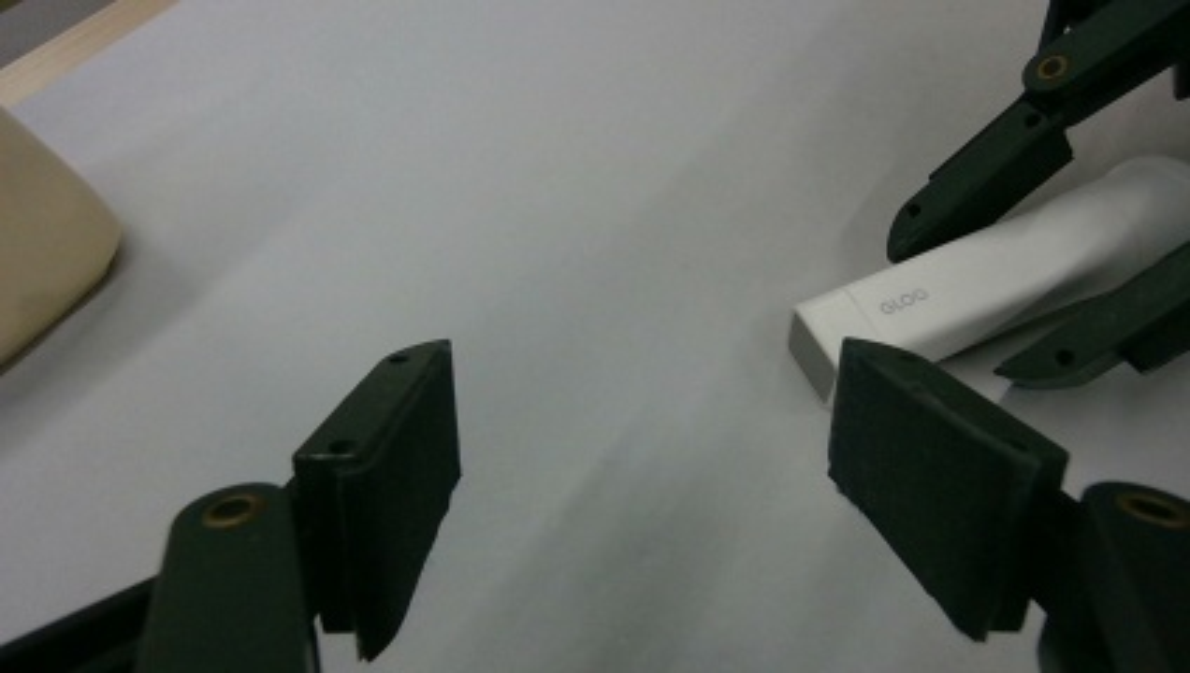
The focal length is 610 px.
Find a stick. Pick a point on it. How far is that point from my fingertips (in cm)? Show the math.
Where the fingertips would meet: at (646, 377), depth ≈ 11.4 cm
Stick: at (969, 287), depth ≈ 13.0 cm
Forward = object depth - fingertip depth = 13.0 - 11.4 = 1.6 cm
Right of the fingertips ≈ 7.1 cm
Down from the fingertips ≈ -1.8 cm
Distance = √(forward² + right² + down²) = √(1.6² + 7.1² + (-1.8)²) = 7.5 cm
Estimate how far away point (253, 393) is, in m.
0.166
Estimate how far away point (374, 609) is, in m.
0.071
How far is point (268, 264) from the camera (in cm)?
19.1
